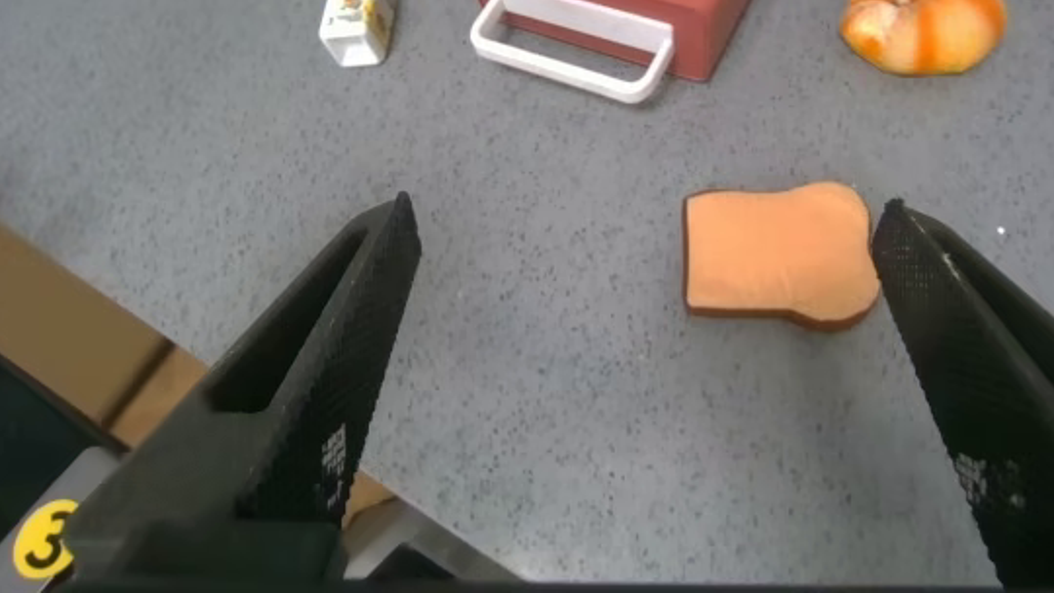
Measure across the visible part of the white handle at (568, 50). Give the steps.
Actual size ~ 6.2 cm
Edge pixels: (560, 81), (583, 1)
Size in pixels = sqrt((583 - 560)**2 + (81 - 1)**2) = 83 px
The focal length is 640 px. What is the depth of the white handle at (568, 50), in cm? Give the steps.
Distance = focal length * actual size / size in pixels = 640 * 6.2 / 83 = 47.8 cm
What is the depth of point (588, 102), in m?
0.49
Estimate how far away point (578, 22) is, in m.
0.47
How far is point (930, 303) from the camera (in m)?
0.10
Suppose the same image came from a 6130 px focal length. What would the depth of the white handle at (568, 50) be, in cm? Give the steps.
Distance = focal length * actual size / size in pixels = 6130 * 6.2 / 83 = 457.9 cm
